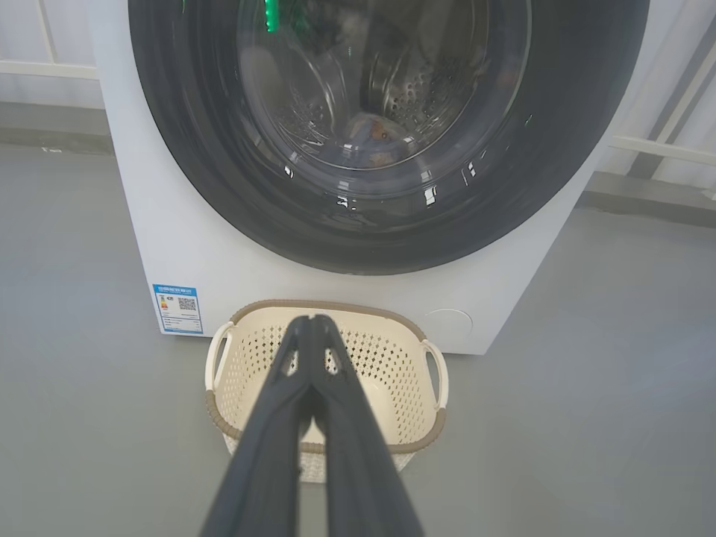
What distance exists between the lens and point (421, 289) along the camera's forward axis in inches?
21.29

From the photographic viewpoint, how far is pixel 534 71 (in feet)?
1.237

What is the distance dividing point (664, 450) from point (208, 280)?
0.727 meters

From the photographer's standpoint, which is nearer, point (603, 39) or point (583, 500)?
point (603, 39)

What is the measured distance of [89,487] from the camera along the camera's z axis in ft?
1.178

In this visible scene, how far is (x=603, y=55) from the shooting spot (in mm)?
339

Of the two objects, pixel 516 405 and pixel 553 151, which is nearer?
pixel 553 151

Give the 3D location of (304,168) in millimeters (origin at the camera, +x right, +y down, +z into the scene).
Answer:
(-64, -120, 437)

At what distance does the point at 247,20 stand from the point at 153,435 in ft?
1.552

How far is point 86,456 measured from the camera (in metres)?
0.381

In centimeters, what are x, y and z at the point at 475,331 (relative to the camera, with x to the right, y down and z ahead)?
(18.3, 9.9, 59.8)

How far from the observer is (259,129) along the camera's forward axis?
1.325 feet

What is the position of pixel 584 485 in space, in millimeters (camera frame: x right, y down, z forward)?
(296, 285, 504)

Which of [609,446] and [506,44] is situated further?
[609,446]

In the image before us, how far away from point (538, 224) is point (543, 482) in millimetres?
332

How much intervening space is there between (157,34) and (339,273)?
12.74 inches

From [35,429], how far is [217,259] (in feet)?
0.948

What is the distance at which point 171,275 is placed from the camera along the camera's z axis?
0.508 metres

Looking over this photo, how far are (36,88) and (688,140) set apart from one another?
72.21 inches

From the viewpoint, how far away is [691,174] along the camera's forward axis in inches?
45.81

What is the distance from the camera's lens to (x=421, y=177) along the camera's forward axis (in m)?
0.452
